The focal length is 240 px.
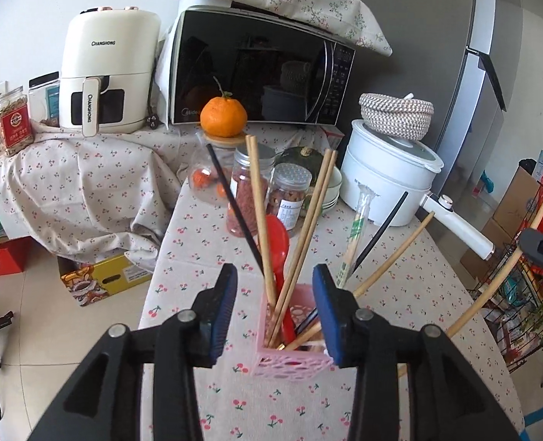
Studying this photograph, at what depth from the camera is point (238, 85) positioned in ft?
1.433

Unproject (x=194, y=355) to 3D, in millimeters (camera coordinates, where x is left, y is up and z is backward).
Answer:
(26, -45, -67)

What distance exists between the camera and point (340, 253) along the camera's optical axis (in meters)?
0.406

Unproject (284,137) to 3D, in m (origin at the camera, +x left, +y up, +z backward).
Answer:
(-0.035, 0.226, -0.623)

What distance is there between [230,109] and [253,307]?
0.305 m

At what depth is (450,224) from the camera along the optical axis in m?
0.396

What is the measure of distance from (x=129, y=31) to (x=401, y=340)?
57.0cm

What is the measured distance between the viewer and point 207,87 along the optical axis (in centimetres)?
40.7

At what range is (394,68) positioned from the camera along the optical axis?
55.7 centimetres

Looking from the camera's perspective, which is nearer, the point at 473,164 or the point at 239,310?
the point at 239,310

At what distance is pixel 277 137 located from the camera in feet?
2.010

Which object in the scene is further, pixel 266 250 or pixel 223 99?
pixel 223 99

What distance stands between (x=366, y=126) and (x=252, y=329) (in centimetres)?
46.3

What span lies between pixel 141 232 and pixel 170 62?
39.8 cm

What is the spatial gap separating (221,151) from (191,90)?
151 millimetres

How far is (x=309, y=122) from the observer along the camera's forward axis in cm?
58.4

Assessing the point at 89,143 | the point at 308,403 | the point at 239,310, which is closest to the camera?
the point at 308,403

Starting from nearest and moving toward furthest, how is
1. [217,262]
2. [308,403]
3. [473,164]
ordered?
[308,403] < [217,262] < [473,164]

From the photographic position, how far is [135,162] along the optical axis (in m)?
0.419

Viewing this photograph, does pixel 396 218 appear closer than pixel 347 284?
No

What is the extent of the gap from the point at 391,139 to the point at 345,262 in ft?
1.238

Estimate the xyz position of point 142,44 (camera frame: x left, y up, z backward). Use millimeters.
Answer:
(272, 363, -335)

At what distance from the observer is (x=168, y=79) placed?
375 millimetres
